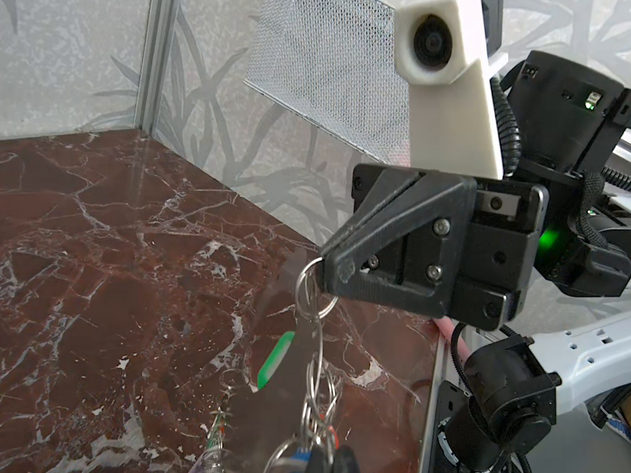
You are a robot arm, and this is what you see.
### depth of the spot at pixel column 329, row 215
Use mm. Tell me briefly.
751 mm, roughly.

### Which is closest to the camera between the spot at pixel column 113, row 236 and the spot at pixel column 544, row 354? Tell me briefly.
The spot at pixel column 544, row 354 is in front.

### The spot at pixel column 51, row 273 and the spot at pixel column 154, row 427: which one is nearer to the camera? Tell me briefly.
The spot at pixel column 154, row 427.

